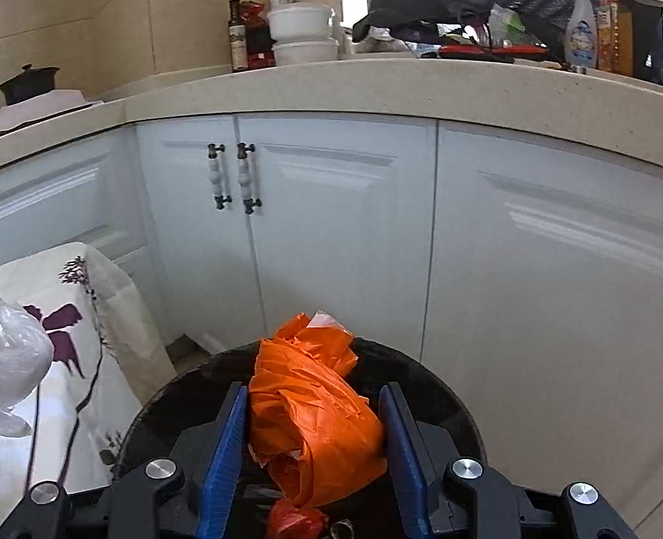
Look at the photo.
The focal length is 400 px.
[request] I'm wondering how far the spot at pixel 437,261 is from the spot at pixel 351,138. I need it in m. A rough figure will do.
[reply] 0.18 meters
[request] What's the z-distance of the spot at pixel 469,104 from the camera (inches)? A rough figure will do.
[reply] 13 inches
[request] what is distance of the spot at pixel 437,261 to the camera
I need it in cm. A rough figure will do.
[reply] 47 centimeters
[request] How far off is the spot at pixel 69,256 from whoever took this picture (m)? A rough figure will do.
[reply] 0.41 meters
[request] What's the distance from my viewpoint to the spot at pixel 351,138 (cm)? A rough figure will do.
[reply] 47 centimeters
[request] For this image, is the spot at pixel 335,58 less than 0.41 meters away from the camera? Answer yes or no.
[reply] no
